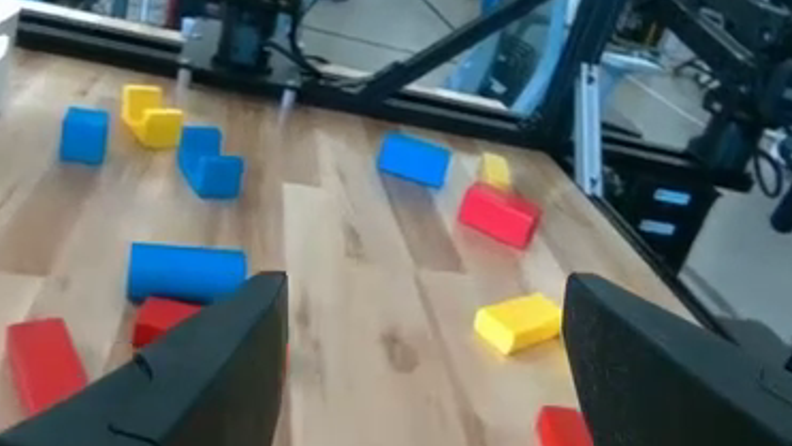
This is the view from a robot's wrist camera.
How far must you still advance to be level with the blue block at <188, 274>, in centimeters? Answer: The blue block at <188, 274> is 23.9 centimeters ahead.
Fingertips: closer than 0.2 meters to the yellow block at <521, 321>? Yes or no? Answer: No
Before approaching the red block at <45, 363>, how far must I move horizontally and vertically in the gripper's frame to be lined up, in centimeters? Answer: To line the gripper up with the red block at <45, 363> in its own frame, it should move 15.5 centimeters to the left and 11.9 centimeters down.
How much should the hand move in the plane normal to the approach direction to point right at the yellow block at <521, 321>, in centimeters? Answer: It's 8.0 centimeters to the right and 17.2 centimeters down.
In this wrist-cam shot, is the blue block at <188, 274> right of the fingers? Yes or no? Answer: No
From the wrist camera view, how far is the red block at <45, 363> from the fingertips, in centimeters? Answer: I'd put it at 25.2 centimeters.
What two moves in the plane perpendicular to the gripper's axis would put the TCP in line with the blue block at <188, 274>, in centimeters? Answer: The in-plane displacement from the gripper axis to the blue block at <188, 274> amounts to 11.3 centimeters to the left and 11.7 centimeters down.
